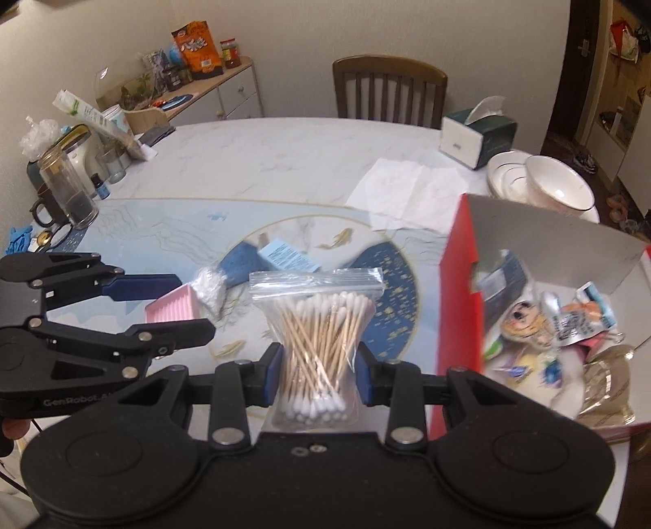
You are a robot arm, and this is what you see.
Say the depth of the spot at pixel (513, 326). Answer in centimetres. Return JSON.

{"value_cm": 23.7}

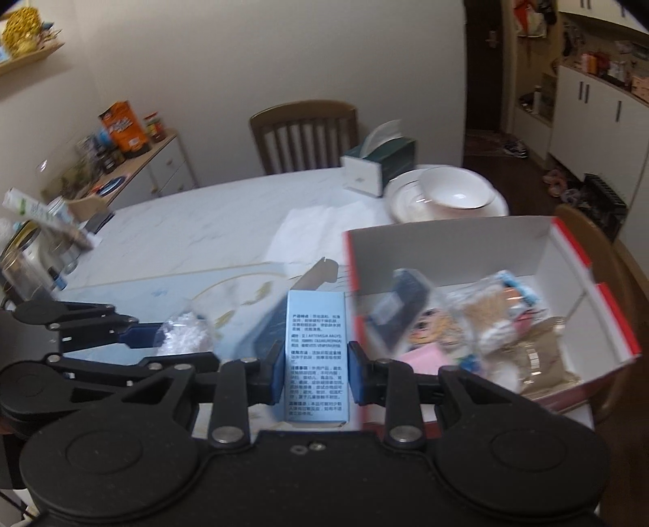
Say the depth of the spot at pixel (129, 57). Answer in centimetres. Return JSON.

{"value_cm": 85.4}

